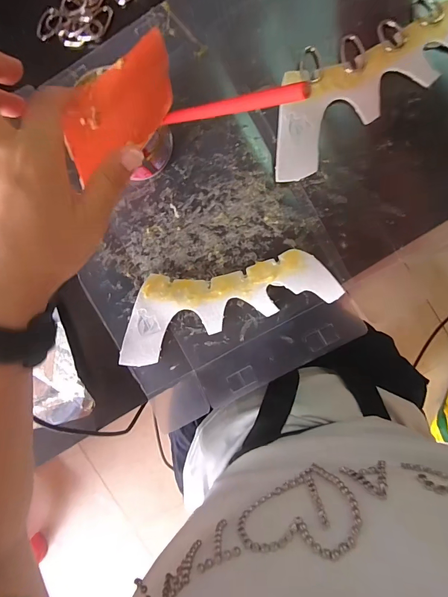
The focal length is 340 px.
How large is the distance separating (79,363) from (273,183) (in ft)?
0.859

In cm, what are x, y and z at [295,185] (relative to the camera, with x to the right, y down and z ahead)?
(6.6, -10.4, 31.6)

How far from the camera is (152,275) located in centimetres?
33.1

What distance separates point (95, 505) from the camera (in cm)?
117.8

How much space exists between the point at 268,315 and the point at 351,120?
18.8cm

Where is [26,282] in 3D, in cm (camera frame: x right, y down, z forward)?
(-11.5, -0.9, 19.7)

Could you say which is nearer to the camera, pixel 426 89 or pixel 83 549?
pixel 426 89

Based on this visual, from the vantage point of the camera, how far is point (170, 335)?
340mm

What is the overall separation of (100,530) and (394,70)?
146.3 cm

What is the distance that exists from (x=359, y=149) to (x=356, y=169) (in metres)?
0.017

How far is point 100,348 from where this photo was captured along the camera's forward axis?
39.3 centimetres

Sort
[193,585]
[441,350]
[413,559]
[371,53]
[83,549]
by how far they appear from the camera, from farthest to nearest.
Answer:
[83,549] → [441,350] → [371,53] → [193,585] → [413,559]

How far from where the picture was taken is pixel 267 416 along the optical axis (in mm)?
367

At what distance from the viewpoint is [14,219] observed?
190mm

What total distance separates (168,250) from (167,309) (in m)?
0.058

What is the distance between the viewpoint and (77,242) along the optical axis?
20.8 cm

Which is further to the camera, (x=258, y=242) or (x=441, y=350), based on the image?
(x=441, y=350)

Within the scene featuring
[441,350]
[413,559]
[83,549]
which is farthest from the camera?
[83,549]

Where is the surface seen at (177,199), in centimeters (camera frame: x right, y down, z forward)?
(-4.5, -9.5, 32.9)

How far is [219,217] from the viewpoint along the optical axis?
1.070ft

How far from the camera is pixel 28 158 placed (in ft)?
0.616

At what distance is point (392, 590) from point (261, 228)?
10.36 inches

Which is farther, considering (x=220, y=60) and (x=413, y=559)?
(x=220, y=60)
